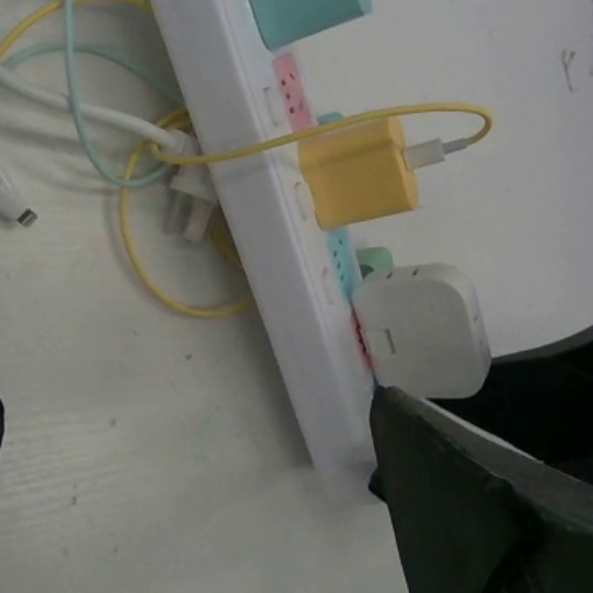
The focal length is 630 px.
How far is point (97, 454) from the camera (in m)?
0.272
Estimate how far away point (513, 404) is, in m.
0.313
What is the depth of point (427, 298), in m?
0.286
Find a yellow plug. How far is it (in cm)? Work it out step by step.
Location: (361, 180)
Edges: (309, 187), (405, 161)
Size in pixels = sqrt((405 - 309)^2 + (187 - 161)^2) = 99 px
True size: about 4.2 cm
Depth = focal length * true size / size in pixels = 630 * 4.2 / 99 = 26.7 cm
